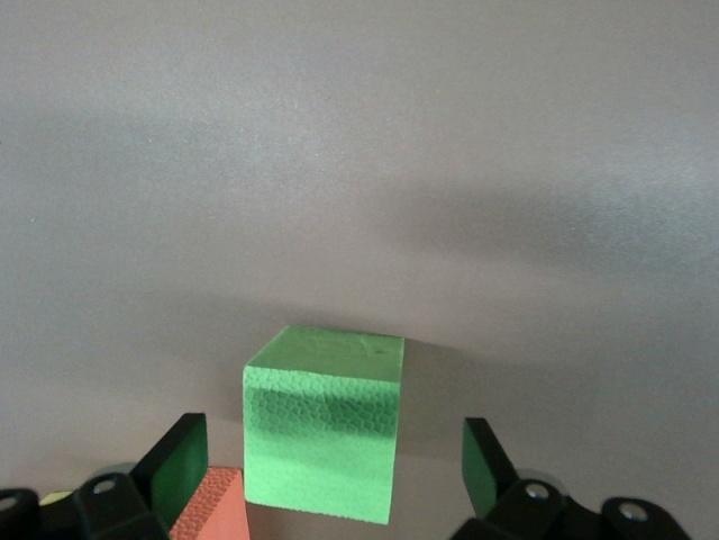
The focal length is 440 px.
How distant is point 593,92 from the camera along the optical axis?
18.4 cm

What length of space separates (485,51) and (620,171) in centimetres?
7.9

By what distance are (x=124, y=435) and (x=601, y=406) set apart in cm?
26.1

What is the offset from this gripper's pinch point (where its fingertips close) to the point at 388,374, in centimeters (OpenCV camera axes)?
(2.0, -2.3, 0.6)

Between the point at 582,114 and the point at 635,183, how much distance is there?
3.8cm

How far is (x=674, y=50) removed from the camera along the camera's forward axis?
0.18 m

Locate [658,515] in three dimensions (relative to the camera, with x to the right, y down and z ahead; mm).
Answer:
(65, 53, 95)

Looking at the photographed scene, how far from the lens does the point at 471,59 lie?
0.19 metres

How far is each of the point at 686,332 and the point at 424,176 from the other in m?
0.14

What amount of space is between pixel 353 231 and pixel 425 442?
117 millimetres

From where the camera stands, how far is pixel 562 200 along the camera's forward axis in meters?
0.19

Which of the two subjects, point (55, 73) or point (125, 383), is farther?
point (125, 383)

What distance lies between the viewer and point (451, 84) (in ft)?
0.62

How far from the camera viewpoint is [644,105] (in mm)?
182

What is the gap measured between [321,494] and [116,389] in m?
0.14

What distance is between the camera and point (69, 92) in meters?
0.21

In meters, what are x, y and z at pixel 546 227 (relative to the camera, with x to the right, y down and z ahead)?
(0.084, -0.021, 0.198)

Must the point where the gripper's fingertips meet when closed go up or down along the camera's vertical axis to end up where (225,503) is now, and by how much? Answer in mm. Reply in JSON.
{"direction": "down", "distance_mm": 58}

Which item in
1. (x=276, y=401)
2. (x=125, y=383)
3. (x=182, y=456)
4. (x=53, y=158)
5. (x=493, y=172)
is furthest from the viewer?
(x=125, y=383)

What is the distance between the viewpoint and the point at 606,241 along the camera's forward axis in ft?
0.64

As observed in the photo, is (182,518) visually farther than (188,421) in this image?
Yes

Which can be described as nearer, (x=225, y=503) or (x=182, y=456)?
(x=182, y=456)

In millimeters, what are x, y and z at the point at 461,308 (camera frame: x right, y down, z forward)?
(47, 16, 211)

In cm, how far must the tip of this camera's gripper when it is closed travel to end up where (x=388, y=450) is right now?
2.1

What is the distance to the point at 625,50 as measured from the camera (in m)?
0.18

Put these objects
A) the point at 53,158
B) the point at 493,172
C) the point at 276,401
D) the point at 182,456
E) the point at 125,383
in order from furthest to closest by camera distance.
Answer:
the point at 125,383 > the point at 53,158 > the point at 493,172 > the point at 276,401 > the point at 182,456

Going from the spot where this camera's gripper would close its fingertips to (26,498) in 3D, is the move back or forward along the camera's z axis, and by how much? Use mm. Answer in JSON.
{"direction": "back", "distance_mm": 66}
